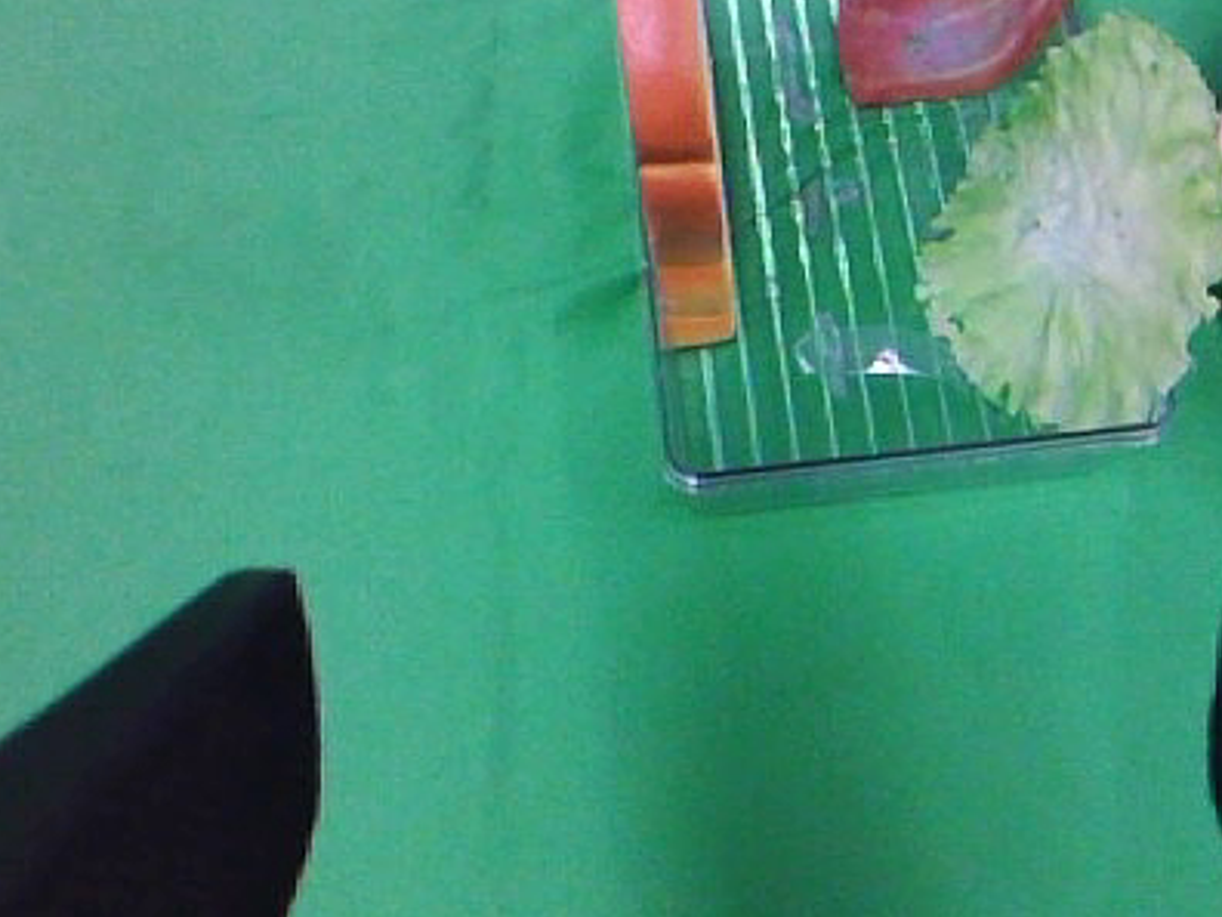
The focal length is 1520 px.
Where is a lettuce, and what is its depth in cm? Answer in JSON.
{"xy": [1078, 251], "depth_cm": 42.7}
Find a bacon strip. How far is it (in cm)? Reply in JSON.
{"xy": [933, 41], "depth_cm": 48.4}
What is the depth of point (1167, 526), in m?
0.429
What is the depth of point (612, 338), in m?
0.442
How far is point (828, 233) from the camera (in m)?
0.459
